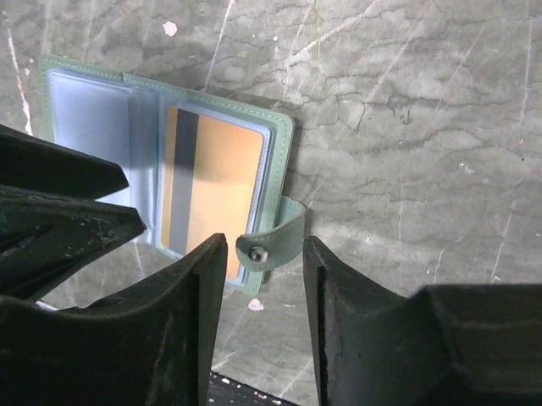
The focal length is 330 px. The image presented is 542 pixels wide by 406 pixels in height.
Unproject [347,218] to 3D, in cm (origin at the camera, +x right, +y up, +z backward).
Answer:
(3.4, -0.9, -16.3)

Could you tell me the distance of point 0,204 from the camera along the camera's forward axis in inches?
4.13

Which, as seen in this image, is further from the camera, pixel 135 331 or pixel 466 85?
pixel 466 85

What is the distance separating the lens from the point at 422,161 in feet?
0.467

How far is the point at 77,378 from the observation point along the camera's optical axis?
50mm

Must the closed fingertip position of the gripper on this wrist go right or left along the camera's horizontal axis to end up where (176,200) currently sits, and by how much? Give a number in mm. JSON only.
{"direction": "left", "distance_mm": 54}

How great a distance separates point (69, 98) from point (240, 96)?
0.106 m

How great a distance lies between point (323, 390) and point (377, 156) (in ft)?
0.315

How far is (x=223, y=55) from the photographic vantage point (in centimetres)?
15.7

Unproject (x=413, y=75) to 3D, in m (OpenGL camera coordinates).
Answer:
(0.054, 0.050, -0.132)

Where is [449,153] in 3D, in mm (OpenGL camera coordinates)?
(71, 20, -137)

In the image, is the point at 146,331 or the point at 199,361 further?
the point at 199,361

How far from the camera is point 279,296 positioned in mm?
196

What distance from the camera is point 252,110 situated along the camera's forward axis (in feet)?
0.528

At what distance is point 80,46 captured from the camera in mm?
184

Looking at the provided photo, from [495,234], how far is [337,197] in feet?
0.228

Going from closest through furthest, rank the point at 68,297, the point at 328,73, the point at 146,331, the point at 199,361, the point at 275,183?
the point at 146,331 → the point at 199,361 → the point at 328,73 → the point at 275,183 → the point at 68,297

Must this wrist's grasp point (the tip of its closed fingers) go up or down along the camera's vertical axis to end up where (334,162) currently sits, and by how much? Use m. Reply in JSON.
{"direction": "up", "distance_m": 0.035}

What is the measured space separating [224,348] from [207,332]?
0.377 feet

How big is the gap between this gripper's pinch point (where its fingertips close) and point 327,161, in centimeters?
4.5

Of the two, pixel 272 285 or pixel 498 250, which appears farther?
pixel 272 285

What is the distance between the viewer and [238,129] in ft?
0.525

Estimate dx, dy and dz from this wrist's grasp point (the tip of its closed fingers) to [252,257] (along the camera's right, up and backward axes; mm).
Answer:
(-9, -11, -11)

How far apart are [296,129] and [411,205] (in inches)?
2.47

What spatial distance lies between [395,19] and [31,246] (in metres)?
0.159

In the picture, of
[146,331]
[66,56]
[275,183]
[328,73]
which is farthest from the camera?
[66,56]

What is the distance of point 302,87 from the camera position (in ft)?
0.489
